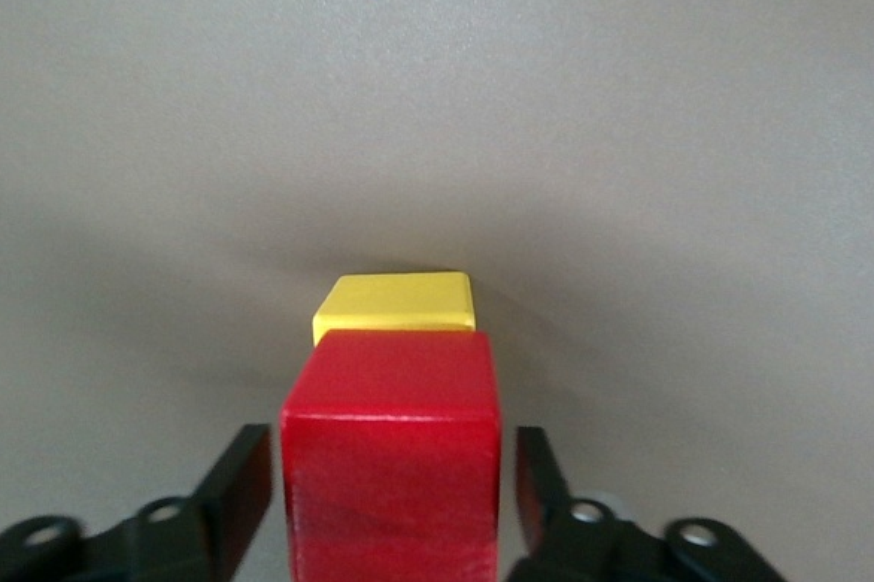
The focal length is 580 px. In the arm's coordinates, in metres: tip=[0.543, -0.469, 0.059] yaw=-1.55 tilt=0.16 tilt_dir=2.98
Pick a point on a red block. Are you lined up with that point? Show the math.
Red block: pixel (390, 412)
Where the gripper would land: (393, 451)
Offset right in the image ≈ 0.003 m
Offset up in the image ≈ 0.028 m
Image right, in the arm's axes = (cos(yaw), sin(yaw)) = (cos(-1.55), sin(-1.55)) = (0.021, -1.000)
Image up, in the arm's axes = (-sin(yaw), cos(yaw)) = (1.000, 0.021)
Move = offset right * image right + offset up * image up = 0.003 * (0.021, -1.000) + 0.028 * (1.000, 0.021) = (0.028, -0.002) m
New position = tip + move = (0.543, -0.469) + (0.028, -0.002) = (0.571, -0.471) m
Length of the move = sqrt(0.028^2 + (-0.002)^2) = 0.028 m
Lined up (within 0.02 m)? 0.028 >= 0.02, so no
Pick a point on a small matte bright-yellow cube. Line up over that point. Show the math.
Small matte bright-yellow cube: pixel (430, 300)
Where the gripper would land: (393, 451)
Offset right in the image ≈ 0.011 m
Offset up in the image ≈ 0.033 m
Image right, in the arm's axes = (cos(yaw), sin(yaw)) = (cos(-1.55), sin(-1.55)) = (0.021, -1.000)
Image up, in the arm's axes = (-sin(yaw), cos(yaw)) = (1.000, 0.021)
Move = offset right * image right + offset up * image up = 0.011 * (0.021, -1.000) + 0.033 * (1.000, 0.021) = (0.033, -0.010) m
New position = tip + move = (0.543, -0.469) + (0.033, -0.010) = (0.576, -0.479) m
Length of the move = sqrt(0.033^2 + (-0.010)^2) = 0.034 m
Lined up to begin with (within 0.02 m)? 0.034 >= 0.02, so no
